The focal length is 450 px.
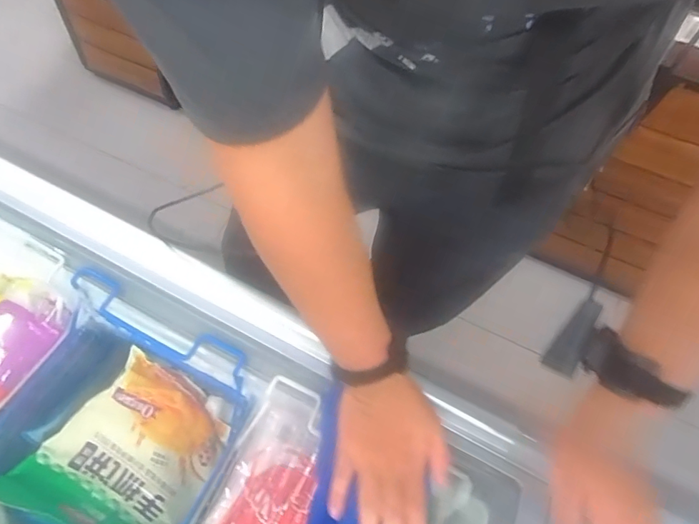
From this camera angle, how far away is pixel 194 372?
2.095ft

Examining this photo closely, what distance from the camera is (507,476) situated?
0.48 meters

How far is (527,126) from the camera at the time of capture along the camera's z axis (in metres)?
0.37

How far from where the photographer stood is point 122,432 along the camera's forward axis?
0.59 metres

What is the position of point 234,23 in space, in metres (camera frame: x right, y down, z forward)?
(-0.060, -0.122, 0.232)

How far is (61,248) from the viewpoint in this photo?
0.56 metres

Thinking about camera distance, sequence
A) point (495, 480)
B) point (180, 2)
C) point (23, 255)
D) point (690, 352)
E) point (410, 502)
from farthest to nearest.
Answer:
point (23, 255), point (495, 480), point (410, 502), point (690, 352), point (180, 2)

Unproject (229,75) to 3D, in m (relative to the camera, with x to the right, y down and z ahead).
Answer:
(-0.065, -0.100, 0.242)

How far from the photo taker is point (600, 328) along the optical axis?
1.338 ft

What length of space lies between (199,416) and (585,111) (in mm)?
612

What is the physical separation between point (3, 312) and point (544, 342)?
77.2 centimetres

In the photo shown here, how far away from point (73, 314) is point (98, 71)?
4.869 feet

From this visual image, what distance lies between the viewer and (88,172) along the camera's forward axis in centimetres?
196.7

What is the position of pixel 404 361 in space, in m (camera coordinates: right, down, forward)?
(0.050, 0.095, 0.436)

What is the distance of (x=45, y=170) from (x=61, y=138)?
154 mm

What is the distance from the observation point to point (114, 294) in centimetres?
54.1

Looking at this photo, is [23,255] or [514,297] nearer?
[23,255]

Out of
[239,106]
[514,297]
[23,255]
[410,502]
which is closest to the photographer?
[239,106]

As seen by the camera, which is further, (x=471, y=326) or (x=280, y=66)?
(x=471, y=326)

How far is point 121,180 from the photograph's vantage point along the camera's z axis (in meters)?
2.03

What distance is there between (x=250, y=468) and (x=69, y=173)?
1910 millimetres

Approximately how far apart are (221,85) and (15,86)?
2.16 metres
